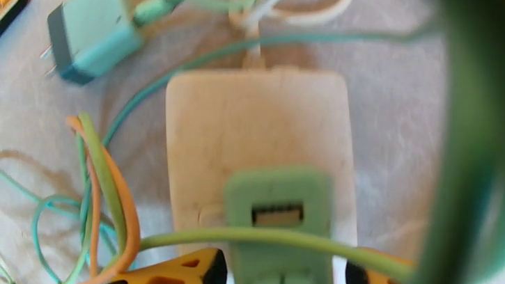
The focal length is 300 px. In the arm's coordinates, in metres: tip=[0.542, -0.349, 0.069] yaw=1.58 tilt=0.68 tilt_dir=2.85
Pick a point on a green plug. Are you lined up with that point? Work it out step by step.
Green plug: at (278, 214)
Going straight down, the gripper lands at: (288, 254)
Offset right in the image ≈ -0.006 m
Offset up in the image ≈ 0.016 m
Image right, in the arm's axes = (cos(yaw), sin(yaw)) = (cos(1.58), sin(1.58)) = (-0.009, 1.000)
Image up, in the arm's axes = (-sin(yaw), cos(yaw)) = (-1.000, -0.009)
Move = offset right · image right + offset up · image up = -0.006 · (-0.009, 1.000) + 0.016 · (-1.000, -0.009) = (-0.016, -0.006) m
New position = tip + move = (0.542, -0.349) + (-0.016, -0.006) = (0.526, -0.355) m
Distance to move = √((-0.016)² + (-0.006)²) = 0.017 m
Lined up (within 0.02 m)? 0.017 < 0.02, so yes
